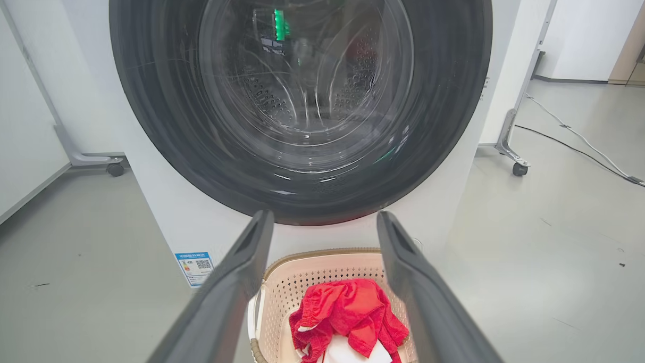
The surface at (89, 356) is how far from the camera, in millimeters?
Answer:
472 mm
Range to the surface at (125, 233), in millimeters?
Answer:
776 mm
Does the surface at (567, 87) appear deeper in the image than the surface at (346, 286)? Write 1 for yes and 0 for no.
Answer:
1
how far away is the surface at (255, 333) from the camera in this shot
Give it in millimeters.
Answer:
361 mm
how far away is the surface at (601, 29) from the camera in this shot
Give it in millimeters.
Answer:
2371 mm
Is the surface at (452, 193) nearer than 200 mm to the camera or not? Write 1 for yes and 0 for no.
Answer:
0
